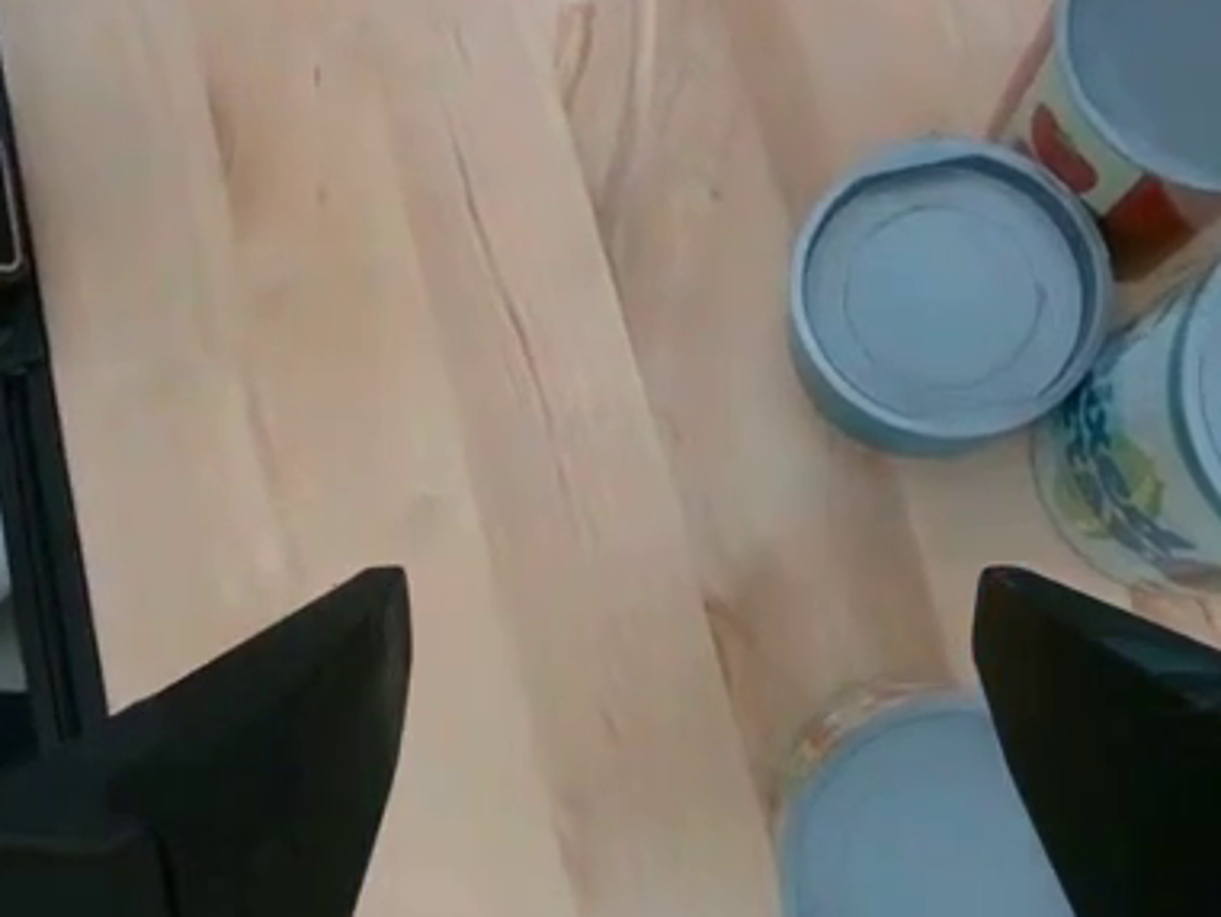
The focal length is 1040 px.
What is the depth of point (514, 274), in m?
0.261
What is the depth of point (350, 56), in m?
0.276
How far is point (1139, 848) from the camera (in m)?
0.080
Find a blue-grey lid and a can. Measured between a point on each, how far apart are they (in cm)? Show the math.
Blue-grey lid: pixel (950, 270), depth ~ 22.1 cm
Can: pixel (1212, 78), depth ~ 19.8 cm
Difference in the image plane ~ 5.5 cm
Depth difference = 22.1 - 19.8 = 2.3 cm
Total distance = sqrt(difference in the image plane**2 + depth difference**2) = sqrt(5.5**2 + 2.3**2) = 6.0 cm
